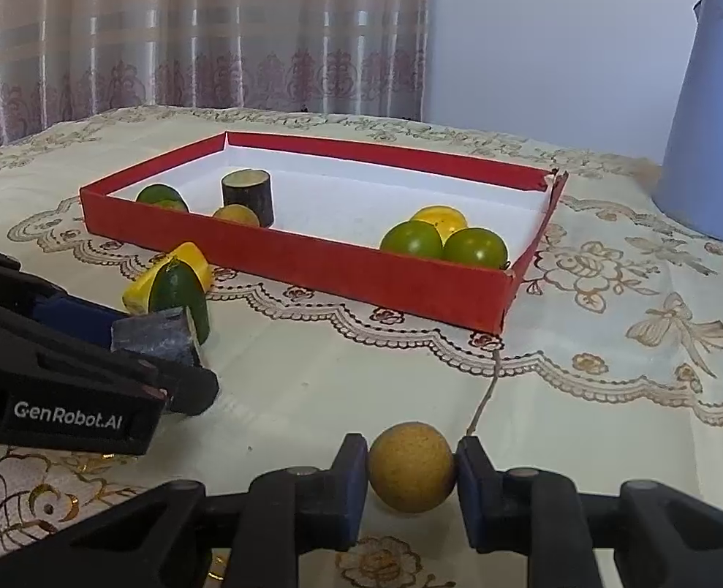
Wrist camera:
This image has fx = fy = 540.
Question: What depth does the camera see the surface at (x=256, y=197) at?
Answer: roughly 35.8 centimeters

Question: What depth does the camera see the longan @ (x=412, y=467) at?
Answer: roughly 12.9 centimeters

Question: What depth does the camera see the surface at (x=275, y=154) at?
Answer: roughly 49.7 centimeters

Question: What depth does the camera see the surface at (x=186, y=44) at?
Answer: roughly 107.1 centimeters

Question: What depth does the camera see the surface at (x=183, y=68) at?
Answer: roughly 109.6 centimeters

